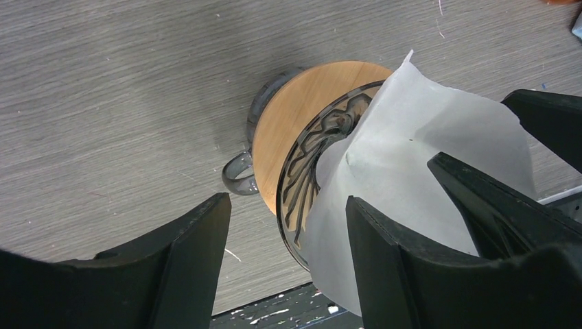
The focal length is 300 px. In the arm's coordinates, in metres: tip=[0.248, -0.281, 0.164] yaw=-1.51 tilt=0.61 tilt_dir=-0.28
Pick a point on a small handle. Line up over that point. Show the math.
Small handle: pixel (239, 161)
Where the gripper would land: (272, 175)
Offset right in the picture ≈ -0.016 m
Offset up in the picture ≈ -0.012 m (measured in the arm's xy plane; from this camera angle, the point appears above the landing spot)
Picture right, in the arm's axes = (cos(yaw), sin(yaw)) = (cos(-1.51), sin(-1.51)) = (0.061, -0.998)
Picture up, in the arm's axes = (-sin(yaw), cos(yaw)) = (0.998, 0.061)
Move = offset right × picture right + offset up × picture up = -0.016 × (0.061, -0.998) + (-0.012) × (0.998, 0.061) = (-0.013, 0.015) m
Target = tip + move = (0.248, -0.281) + (-0.013, 0.015) = (0.235, -0.266) m
Distance to move = √((-0.013)² + 0.015²) = 0.01985 m
Lined up before moving (within 0.02 m)? 0.01985 < 0.02, so yes
